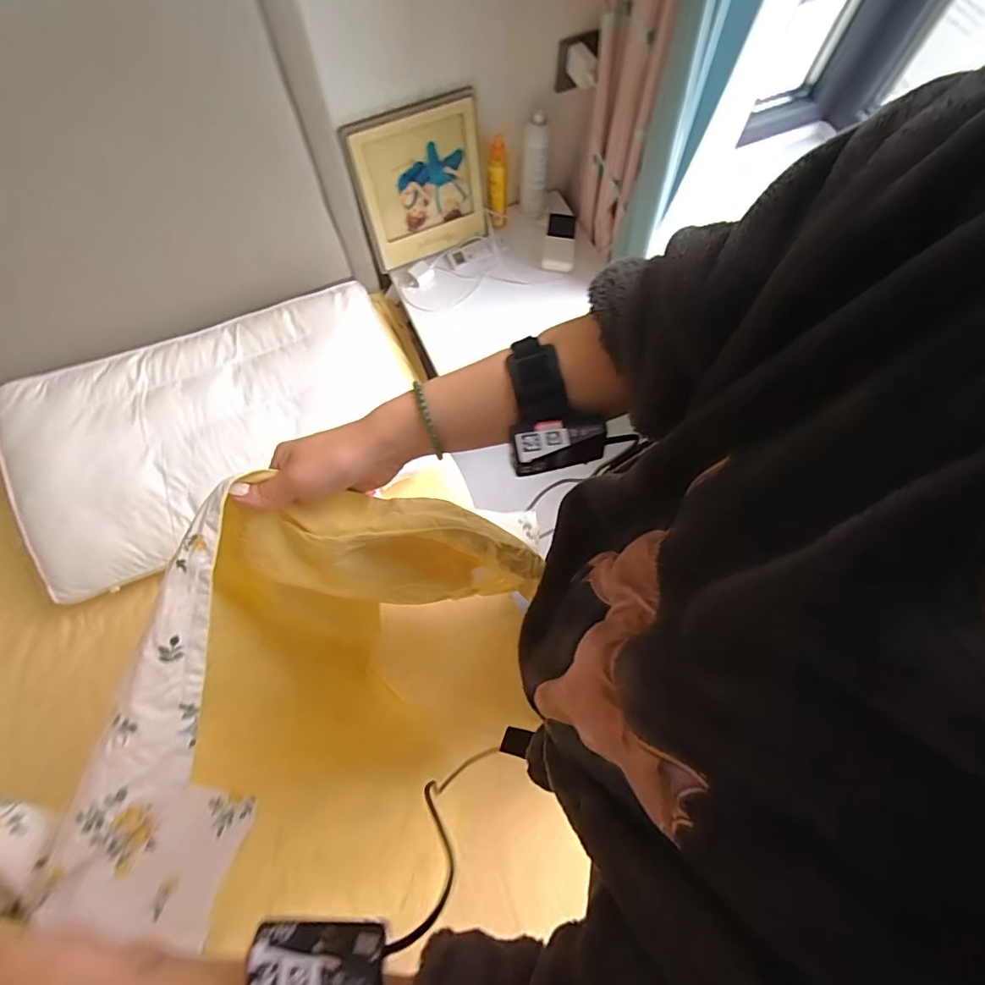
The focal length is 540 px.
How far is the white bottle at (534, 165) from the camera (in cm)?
111.2
